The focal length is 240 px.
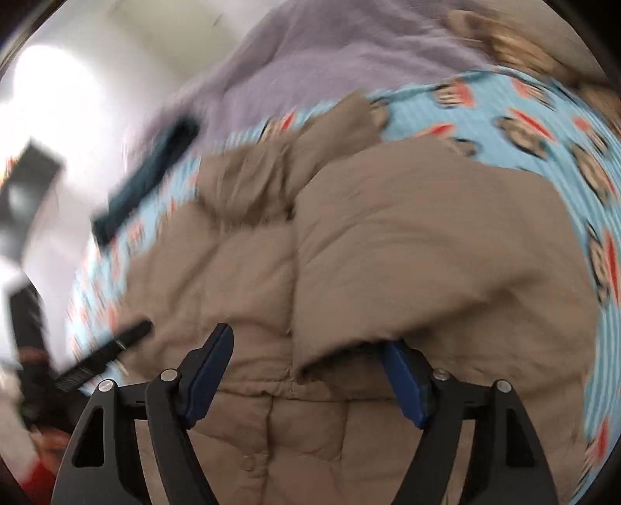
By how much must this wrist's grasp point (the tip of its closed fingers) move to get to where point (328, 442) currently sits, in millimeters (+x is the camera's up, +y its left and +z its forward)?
(-96, -18, 11)

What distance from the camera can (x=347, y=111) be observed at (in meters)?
0.21

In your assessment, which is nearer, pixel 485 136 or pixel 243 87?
pixel 485 136

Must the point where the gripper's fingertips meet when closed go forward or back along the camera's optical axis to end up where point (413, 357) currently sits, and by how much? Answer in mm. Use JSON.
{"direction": "back", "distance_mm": 45}

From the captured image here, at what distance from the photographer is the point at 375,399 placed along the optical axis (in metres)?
0.14

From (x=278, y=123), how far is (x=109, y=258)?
1.926ft

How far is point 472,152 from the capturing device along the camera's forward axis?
0.673ft

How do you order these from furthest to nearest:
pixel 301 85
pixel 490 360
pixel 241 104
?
pixel 241 104 > pixel 301 85 > pixel 490 360

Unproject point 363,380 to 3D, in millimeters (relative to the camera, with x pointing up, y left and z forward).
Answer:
(-76, -39, 138)

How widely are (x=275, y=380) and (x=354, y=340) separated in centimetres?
10.6

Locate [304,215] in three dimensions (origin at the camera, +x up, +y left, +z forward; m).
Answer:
(0.038, -0.001, 0.183)

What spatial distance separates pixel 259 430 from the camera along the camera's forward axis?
16.4 centimetres

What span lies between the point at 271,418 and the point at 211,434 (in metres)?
0.07

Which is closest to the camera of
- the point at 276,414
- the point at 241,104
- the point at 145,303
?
the point at 276,414

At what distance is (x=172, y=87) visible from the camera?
1696 millimetres

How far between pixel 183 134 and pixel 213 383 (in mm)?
608

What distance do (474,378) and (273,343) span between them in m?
0.16

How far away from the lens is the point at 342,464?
0.409ft

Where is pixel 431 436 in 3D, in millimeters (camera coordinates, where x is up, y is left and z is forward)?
(-47, -35, 45)

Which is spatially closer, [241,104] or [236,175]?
[236,175]

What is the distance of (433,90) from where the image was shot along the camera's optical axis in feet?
0.85

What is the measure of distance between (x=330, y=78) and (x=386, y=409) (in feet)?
1.78

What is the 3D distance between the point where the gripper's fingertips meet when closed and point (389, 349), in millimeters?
49

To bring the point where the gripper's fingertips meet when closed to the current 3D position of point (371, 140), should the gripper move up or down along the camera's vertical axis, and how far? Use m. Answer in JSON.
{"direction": "up", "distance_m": 0.161}

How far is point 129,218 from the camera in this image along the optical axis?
1.682 feet

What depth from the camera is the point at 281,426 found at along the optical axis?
0.528ft

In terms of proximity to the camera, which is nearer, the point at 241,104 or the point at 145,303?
the point at 145,303
